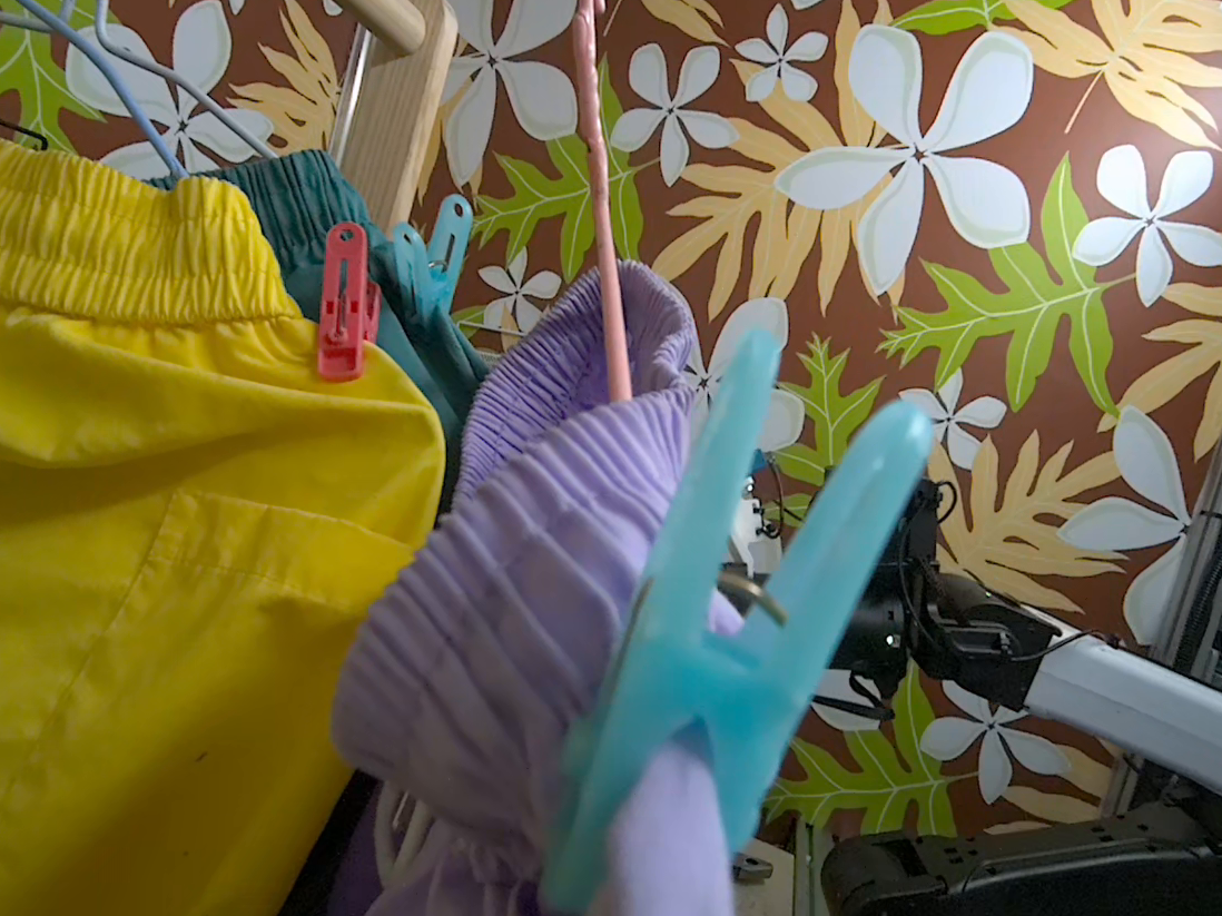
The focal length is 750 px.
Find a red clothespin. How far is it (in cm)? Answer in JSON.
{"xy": [348, 291], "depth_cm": 24.0}
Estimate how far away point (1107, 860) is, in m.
0.495
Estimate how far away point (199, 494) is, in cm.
22.8
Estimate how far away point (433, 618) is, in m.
0.095
